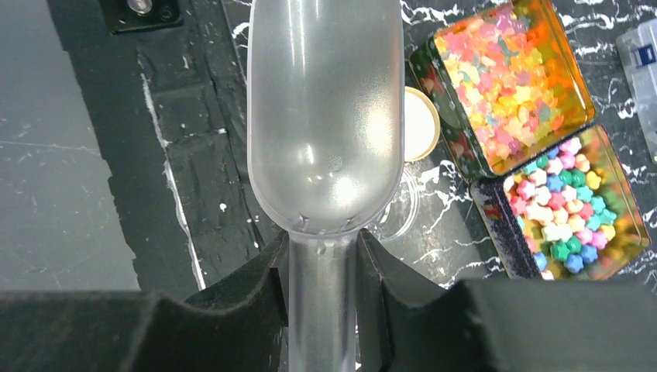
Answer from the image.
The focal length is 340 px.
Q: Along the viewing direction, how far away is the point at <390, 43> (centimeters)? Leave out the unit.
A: 12.6
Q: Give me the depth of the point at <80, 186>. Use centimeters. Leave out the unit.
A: 31.0
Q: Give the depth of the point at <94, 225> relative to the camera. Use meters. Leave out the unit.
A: 0.311
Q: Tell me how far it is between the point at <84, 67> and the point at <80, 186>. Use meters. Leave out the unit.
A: 0.112
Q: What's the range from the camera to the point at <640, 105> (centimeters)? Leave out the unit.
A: 47.8
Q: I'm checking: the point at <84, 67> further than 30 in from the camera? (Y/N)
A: N.
